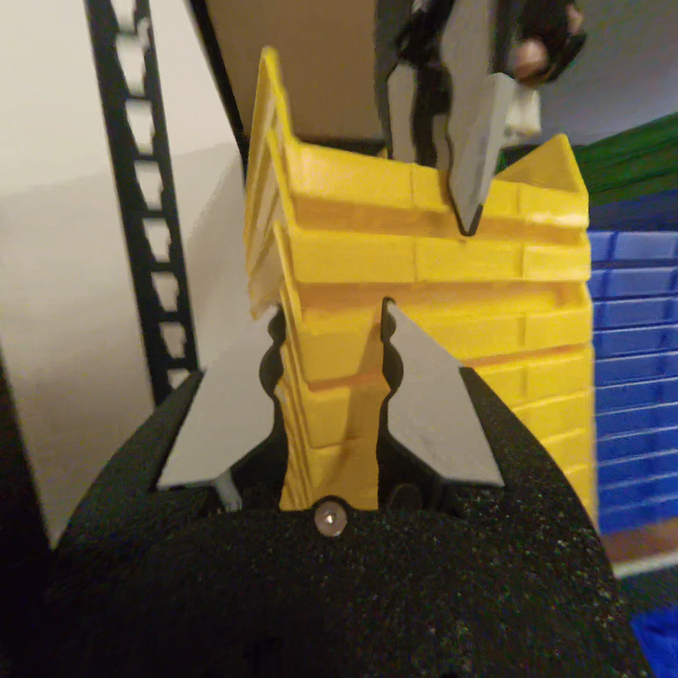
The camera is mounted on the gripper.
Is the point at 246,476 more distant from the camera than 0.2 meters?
No.
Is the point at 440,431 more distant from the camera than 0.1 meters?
No.
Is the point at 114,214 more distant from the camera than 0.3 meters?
Yes.
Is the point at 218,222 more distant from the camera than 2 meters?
No.
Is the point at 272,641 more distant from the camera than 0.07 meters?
No.
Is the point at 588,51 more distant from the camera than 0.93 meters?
No.
